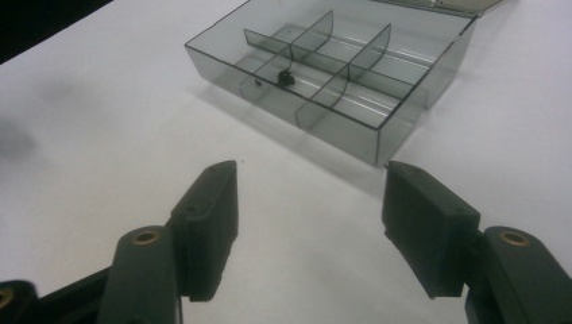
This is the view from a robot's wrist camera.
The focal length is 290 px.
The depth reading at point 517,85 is 21 cm.
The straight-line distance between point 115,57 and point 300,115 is 27 cm.
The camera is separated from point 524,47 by 23 cm.
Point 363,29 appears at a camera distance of 28 cm.
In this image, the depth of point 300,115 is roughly 20 cm.
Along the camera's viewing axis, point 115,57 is 35 cm out.
